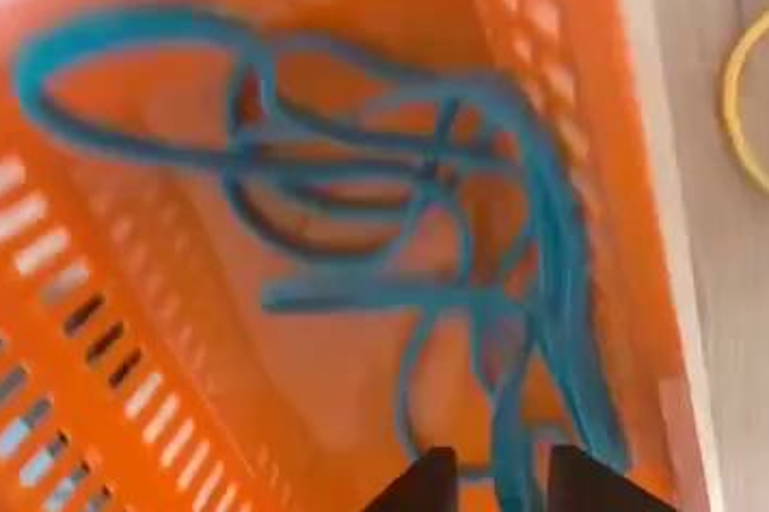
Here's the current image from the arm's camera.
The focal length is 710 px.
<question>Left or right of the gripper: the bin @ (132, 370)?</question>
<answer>left</answer>
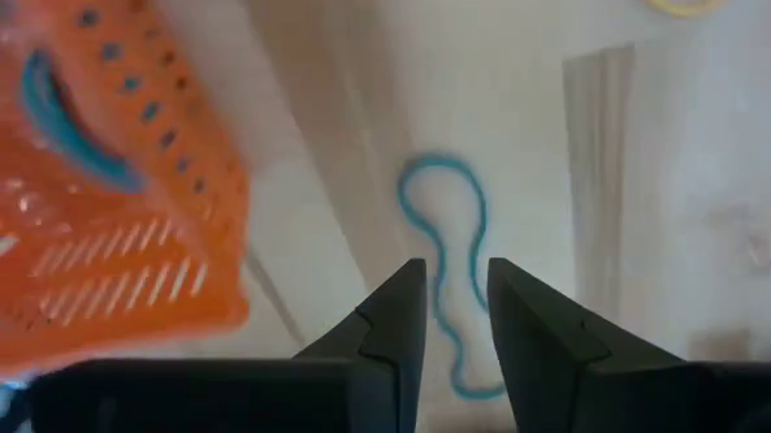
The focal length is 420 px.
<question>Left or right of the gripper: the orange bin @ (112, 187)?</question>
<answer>left</answer>
